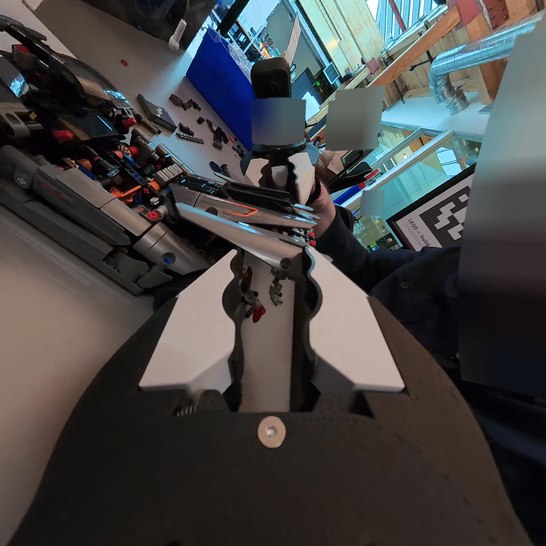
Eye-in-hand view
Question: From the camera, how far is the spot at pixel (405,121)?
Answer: Approximately 4944 millimeters

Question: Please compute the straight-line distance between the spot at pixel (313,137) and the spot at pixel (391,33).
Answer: Approximately 3184 millimeters

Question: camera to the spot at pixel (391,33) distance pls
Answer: Approximately 4828 millimeters

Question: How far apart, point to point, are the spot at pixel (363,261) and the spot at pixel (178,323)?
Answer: Approximately 497 millimeters

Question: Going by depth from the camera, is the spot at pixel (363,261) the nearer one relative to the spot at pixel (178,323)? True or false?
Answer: False

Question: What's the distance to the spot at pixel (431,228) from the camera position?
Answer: Approximately 773 millimeters

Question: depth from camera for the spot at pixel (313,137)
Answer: Approximately 4192 millimeters

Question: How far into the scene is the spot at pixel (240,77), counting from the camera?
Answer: Approximately 497 millimeters

